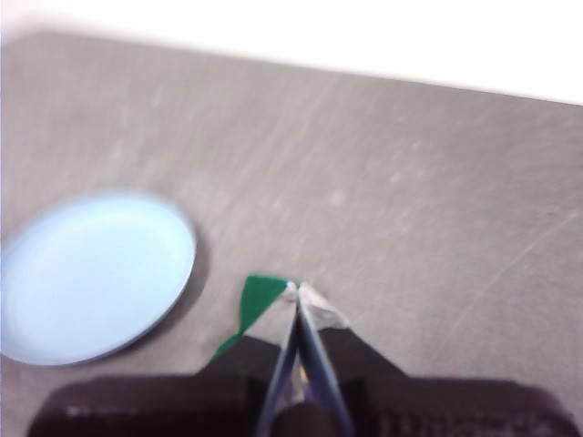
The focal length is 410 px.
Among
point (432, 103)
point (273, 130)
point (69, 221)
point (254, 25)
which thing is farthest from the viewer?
point (254, 25)

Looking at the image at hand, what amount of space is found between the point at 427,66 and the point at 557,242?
1.261 ft

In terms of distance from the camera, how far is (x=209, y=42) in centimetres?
81.3

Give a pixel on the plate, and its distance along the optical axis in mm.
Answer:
(92, 274), 421 mm

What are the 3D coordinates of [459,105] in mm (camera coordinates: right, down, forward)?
(257, -180, 660)

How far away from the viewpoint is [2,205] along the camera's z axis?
1.653 feet

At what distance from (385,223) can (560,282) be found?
0.184 metres

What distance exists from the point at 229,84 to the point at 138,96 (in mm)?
151

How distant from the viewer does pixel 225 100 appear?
0.674 metres

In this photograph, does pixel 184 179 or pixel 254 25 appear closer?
pixel 184 179

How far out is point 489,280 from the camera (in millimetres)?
420

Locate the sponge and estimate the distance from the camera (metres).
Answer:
(257,301), 0.368 metres

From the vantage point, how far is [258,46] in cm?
78.6

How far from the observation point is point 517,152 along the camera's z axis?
1.867 feet

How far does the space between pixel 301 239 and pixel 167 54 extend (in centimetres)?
53.7

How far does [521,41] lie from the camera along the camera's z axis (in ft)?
2.066

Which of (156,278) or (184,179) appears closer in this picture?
(156,278)

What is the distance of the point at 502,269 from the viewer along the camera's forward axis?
430 mm

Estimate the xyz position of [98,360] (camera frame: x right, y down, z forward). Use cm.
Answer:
(-17.7, 12.7, 36.6)
